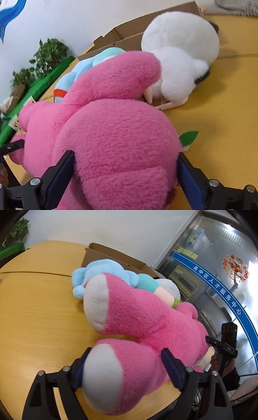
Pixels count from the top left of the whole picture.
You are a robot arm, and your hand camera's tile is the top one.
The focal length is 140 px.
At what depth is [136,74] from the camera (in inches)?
4.70

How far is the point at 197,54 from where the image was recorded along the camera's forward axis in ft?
0.69

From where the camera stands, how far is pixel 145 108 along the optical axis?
0.11 meters

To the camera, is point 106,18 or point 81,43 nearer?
point 106,18

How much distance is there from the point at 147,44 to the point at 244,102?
7.56 inches

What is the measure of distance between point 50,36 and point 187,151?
1.72 meters

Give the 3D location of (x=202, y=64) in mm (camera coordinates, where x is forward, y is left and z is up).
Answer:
(202, -116, 65)

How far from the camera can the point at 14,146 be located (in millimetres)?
220

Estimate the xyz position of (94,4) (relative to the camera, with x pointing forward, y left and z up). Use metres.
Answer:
(0.967, 0.277, 0.842)

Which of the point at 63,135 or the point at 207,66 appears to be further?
the point at 207,66

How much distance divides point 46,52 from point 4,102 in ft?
2.79

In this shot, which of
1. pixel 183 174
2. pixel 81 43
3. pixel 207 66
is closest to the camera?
pixel 183 174

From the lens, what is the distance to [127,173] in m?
0.08

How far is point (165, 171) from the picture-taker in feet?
0.29

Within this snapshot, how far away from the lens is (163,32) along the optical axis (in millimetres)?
220

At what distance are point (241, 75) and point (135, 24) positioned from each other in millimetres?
587

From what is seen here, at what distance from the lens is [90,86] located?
125 millimetres
